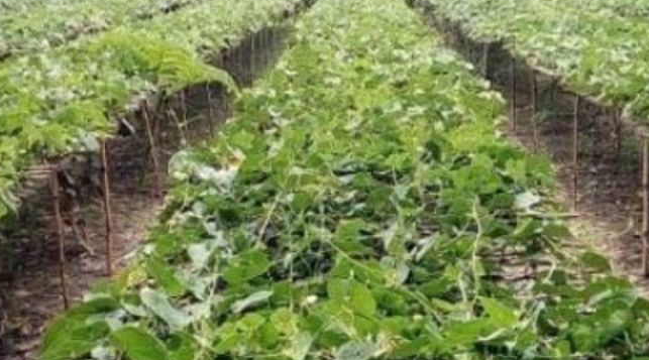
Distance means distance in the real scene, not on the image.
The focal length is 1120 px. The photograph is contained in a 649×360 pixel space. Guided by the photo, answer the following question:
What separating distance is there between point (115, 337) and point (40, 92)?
3.96 m

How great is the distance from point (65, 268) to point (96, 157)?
4.89 feet

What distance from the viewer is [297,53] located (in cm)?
719

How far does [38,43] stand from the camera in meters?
10.1

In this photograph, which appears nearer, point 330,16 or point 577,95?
point 577,95

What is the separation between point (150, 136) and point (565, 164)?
11.2 feet

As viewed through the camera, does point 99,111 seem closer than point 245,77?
Yes

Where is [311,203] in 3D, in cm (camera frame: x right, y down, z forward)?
(-4, 7, 325)

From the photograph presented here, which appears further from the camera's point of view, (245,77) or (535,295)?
(245,77)

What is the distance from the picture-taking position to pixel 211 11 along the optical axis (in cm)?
1239

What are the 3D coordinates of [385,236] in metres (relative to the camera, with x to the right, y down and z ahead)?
(0.16, 0.15, 2.95)

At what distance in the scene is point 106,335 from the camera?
89.4 inches

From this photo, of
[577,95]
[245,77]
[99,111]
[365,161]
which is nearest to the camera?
[365,161]

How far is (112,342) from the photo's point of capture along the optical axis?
2157mm

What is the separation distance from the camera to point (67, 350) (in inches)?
87.0

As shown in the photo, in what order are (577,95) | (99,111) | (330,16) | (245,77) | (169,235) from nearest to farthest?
1. (169,235)
2. (99,111)
3. (577,95)
4. (330,16)
5. (245,77)

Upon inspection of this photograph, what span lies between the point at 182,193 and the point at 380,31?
5.00 m

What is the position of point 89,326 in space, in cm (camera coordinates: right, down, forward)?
(-48, 30, 230)

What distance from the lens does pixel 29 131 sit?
186 inches

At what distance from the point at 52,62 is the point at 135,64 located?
0.56 metres

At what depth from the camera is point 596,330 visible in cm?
217

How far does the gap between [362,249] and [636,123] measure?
349cm

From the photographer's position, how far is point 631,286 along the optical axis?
8.09 feet
